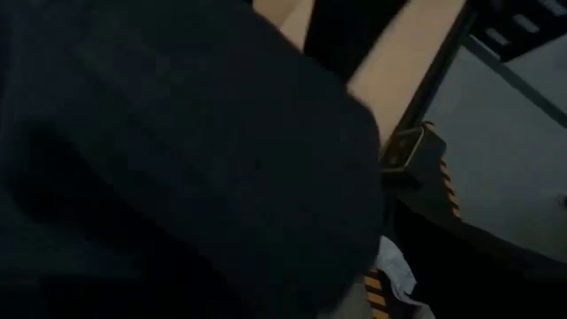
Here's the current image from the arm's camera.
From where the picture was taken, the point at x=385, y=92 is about 0.30 m away.
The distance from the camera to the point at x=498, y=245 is 0.07 m.
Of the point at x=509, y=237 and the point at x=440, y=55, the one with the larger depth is the point at x=509, y=237.
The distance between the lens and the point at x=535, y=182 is 1.33 m.
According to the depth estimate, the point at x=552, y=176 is 1.36 m from the camera.
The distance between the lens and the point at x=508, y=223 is 1.26 m.
